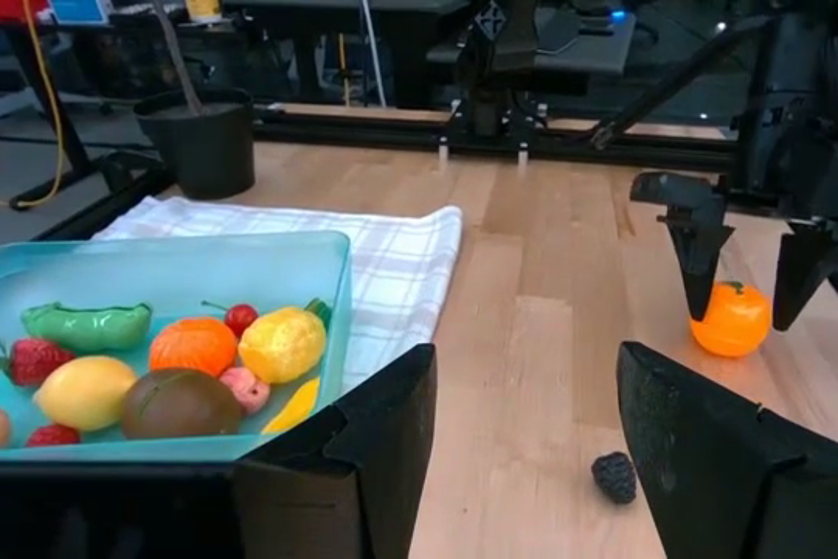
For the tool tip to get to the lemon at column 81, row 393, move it 23 centimeters to the left, 10 centimeters down and 15 centimeters forward.
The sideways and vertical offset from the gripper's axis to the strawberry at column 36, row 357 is 29 centimeters to the left and 10 centimeters down.
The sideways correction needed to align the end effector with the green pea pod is 28 centimeters to the left.
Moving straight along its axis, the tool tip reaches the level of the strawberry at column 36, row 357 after 19 centimeters.
